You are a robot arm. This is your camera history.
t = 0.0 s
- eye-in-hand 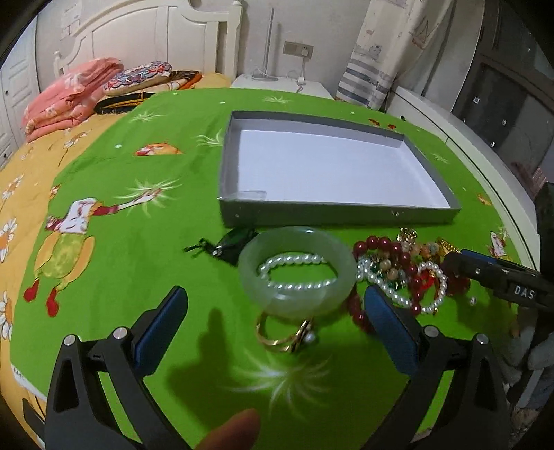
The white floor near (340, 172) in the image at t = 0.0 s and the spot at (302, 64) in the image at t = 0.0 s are 1213 millimeters apart.
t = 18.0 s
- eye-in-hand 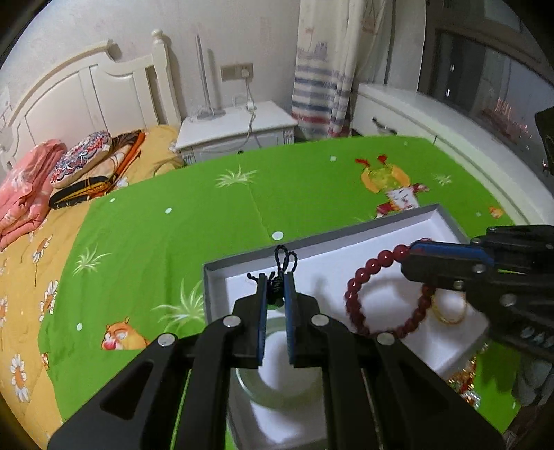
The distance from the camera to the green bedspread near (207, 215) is 266 millimeters.
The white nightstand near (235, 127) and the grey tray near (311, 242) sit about 787 millimeters from each other.
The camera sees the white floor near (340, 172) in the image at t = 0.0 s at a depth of 245 millimeters.
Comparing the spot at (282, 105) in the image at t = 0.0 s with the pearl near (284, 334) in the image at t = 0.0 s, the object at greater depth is the spot at (282, 105) in the image at t = 0.0 s.
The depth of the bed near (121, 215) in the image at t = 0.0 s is 172 millimeters.
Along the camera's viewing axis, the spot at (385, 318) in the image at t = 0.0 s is 84 millimeters out.
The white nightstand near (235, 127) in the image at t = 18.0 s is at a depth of 823 millimeters.
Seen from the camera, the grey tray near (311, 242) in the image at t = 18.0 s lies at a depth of 201 millimeters.
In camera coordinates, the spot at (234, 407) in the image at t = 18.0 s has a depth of 112 millimeters.
